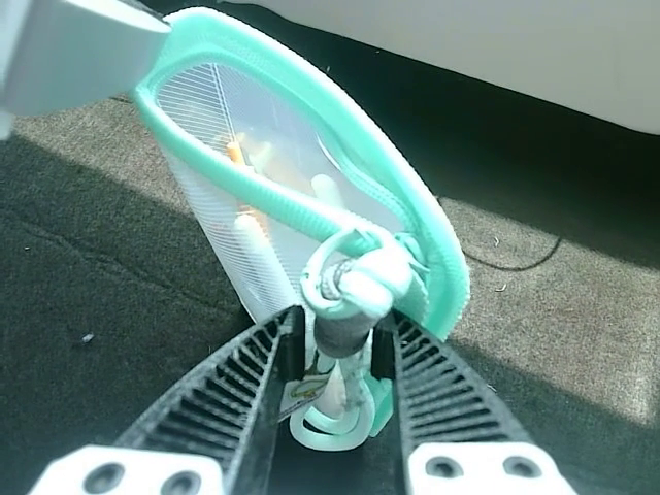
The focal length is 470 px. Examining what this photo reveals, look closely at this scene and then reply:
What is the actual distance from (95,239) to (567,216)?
352 mm

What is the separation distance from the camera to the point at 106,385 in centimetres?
29.0

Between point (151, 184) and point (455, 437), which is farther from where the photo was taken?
point (151, 184)

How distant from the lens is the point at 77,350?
300 mm

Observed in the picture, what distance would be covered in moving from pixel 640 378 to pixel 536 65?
0.25 m

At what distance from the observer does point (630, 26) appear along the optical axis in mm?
329

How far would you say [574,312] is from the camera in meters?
0.32

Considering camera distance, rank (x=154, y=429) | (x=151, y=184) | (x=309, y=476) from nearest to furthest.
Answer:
1. (x=154, y=429)
2. (x=309, y=476)
3. (x=151, y=184)

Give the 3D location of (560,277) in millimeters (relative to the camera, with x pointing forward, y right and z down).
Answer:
(332, 166, 27)

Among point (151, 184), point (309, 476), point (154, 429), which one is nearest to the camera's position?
point (154, 429)

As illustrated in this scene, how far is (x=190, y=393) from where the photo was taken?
0.312 ft

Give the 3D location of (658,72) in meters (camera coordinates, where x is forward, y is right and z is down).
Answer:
(0.345, 0.246, -0.124)

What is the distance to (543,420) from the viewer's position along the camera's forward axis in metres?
0.28

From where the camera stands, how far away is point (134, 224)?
0.35 meters

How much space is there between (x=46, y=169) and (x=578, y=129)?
0.44 m

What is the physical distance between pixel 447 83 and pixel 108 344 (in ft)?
1.17

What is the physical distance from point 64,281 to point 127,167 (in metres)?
0.10

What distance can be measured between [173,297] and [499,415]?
0.869 feet

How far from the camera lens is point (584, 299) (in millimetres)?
324

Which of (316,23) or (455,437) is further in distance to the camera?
(316,23)

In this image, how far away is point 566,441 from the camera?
278 millimetres

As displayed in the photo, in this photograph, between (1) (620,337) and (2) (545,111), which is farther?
(2) (545,111)

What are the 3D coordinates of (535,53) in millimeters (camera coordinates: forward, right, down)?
(376, 168, -149)
